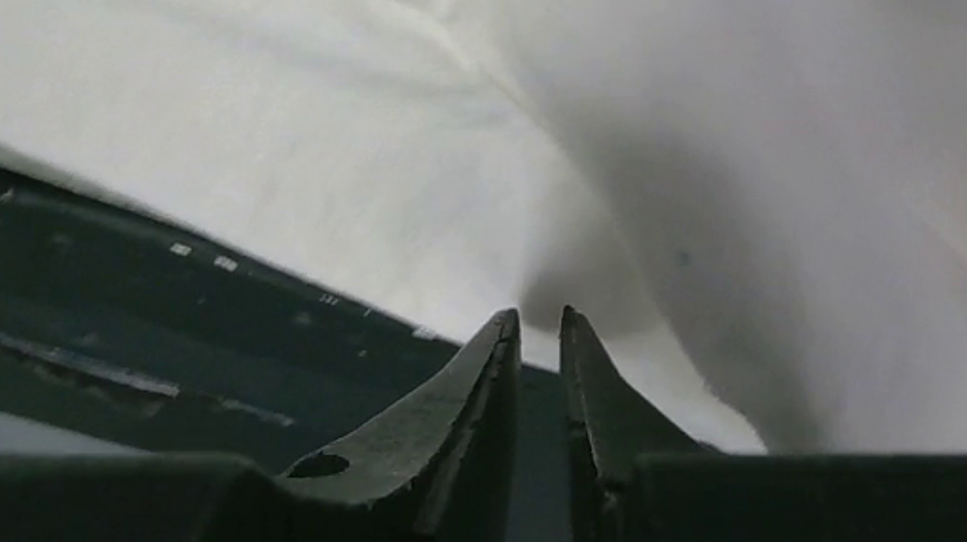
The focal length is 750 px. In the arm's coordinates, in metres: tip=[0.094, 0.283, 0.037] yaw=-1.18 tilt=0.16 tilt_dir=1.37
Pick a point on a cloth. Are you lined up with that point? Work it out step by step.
Cloth: at (766, 74)
Where the gripper would land: (551, 267)
Gap right in the picture ≈ 0.036 m
Gap up in the picture ≈ 0.051 m
Picture right, in the arm's axes = (cos(yaw), sin(yaw)) = (cos(-1.18), sin(-1.18)) = (0.381, -0.925)
Picture up, in the arm's axes = (-sin(yaw), cos(yaw)) = (0.925, 0.381)
Move = gap right · picture right + gap up · picture up = 0.036 · (0.381, -0.925) + 0.051 · (0.925, 0.381) = (0.061, -0.014) m
New position = tip + move = (0.094, 0.283) + (0.061, -0.014) = (0.155, 0.269) m
Length of the move = √(0.061² + (-0.014)²) = 0.063 m
Lined up (within 0.02 m)? 0.063 ≥ 0.02, so no
